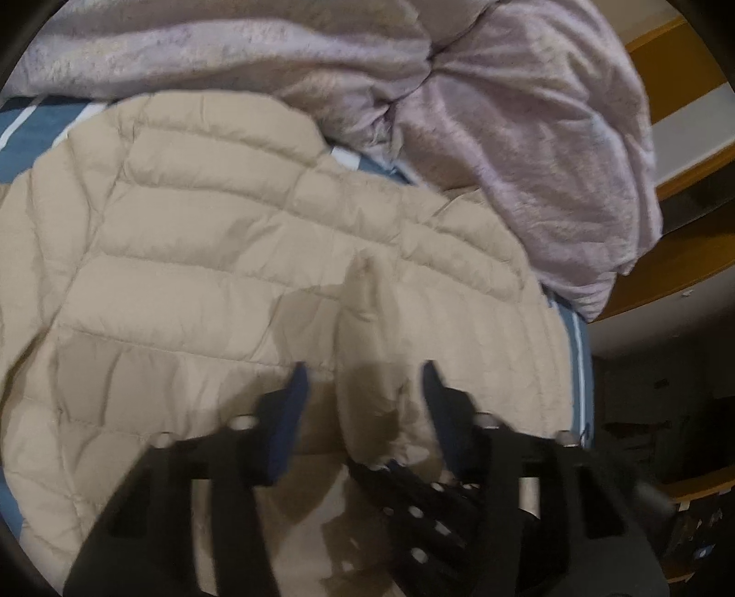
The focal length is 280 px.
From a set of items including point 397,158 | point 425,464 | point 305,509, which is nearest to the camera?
point 305,509

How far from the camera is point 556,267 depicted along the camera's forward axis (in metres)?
0.338

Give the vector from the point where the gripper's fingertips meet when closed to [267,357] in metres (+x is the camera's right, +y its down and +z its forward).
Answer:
(-0.050, -0.006, 0.006)

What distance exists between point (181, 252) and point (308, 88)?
0.162 metres

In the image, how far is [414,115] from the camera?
0.226 meters

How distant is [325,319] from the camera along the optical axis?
0.529 feet

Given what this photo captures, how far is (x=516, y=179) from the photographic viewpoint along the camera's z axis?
0.252m

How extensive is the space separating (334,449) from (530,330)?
0.759ft

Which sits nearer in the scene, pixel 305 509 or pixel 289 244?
pixel 305 509

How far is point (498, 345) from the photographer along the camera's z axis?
22.5cm

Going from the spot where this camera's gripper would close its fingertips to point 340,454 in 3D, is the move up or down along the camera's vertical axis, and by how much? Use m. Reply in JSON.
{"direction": "down", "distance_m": 0.051}

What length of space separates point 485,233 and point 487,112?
0.412 ft

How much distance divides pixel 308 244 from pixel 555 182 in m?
0.268

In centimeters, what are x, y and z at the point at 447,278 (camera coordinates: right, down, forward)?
(6.7, -1.8, 22.7)

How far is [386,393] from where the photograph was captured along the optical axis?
0.437ft

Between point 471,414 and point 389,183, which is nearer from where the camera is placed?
point 471,414

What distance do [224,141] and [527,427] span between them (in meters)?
0.333

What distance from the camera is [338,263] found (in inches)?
6.87

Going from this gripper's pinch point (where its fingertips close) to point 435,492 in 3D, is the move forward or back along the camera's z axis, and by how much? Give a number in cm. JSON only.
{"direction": "back", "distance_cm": 2.2}

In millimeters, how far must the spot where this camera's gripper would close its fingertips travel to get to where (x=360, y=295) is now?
45

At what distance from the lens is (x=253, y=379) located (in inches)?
5.08

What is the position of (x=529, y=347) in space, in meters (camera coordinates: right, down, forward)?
(0.165, 0.048, 0.249)

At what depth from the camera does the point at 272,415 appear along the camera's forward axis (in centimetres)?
8.0

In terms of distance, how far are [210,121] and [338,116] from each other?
111 mm

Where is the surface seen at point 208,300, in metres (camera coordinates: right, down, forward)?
(-0.079, 0.000, 0.126)

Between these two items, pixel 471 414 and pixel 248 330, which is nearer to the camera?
pixel 471 414

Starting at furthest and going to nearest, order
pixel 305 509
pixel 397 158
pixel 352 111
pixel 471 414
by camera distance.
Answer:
pixel 397 158 > pixel 352 111 > pixel 305 509 > pixel 471 414
